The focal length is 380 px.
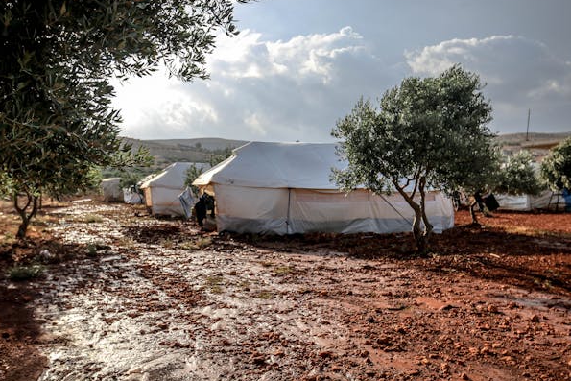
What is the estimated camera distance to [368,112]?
11887 millimetres

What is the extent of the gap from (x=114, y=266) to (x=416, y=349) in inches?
335

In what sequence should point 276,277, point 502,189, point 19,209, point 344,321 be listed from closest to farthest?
point 344,321, point 276,277, point 19,209, point 502,189

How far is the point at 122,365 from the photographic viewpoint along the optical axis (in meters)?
4.43

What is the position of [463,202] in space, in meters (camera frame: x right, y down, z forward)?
(17.33, 1.16, 38.10)

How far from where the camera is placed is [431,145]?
10.9m

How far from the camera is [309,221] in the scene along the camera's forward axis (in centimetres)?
1766

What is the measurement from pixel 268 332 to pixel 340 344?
1064 mm

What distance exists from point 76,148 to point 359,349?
419 cm

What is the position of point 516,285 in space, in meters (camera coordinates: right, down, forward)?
(4.94, 2.04, 8.37)

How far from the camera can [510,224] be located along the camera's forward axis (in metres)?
21.1

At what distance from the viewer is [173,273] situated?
9602 mm

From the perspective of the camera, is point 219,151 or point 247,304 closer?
point 247,304

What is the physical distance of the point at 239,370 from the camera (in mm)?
4334

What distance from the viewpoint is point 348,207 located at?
1757 cm

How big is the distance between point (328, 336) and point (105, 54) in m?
4.63

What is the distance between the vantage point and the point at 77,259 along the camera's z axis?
436 inches

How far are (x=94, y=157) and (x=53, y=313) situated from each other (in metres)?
3.94

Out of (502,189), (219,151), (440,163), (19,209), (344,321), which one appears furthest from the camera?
(219,151)

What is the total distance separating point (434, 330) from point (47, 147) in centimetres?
560

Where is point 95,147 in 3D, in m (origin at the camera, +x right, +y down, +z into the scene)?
(-2.01, -0.46, 3.89)

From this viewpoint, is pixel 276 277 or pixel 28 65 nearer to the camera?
pixel 28 65

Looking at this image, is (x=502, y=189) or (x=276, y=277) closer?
(x=276, y=277)
